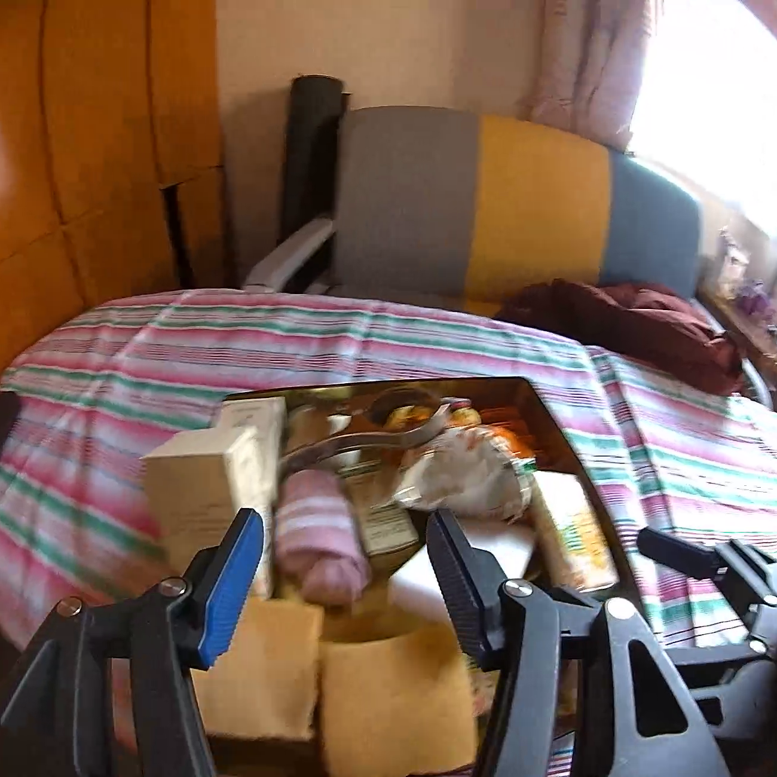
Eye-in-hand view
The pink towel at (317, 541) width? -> 5 centimetres
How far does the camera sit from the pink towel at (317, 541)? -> 19 centimetres
